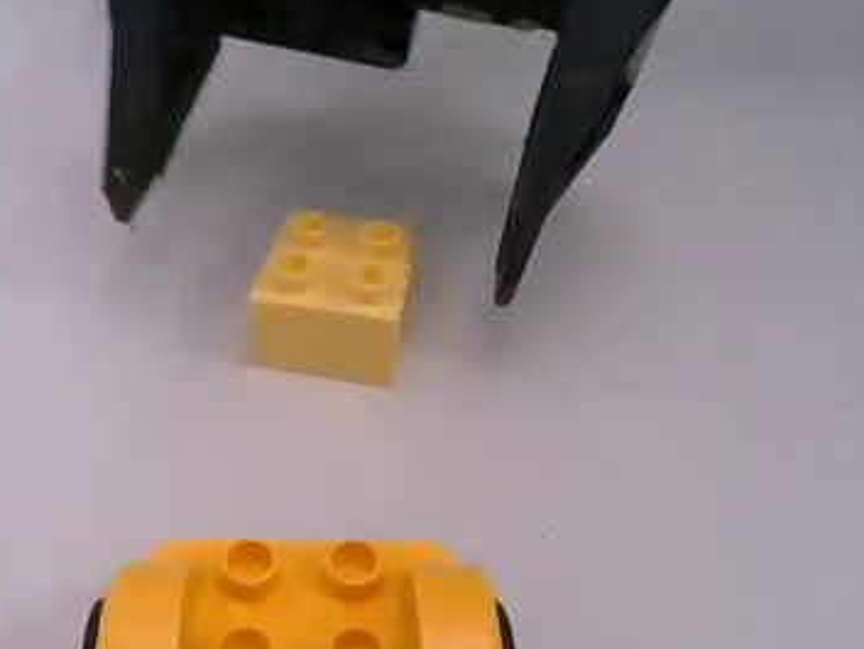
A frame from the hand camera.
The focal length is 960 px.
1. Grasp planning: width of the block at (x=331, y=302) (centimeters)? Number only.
3.3
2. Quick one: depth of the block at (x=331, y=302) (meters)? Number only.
0.202
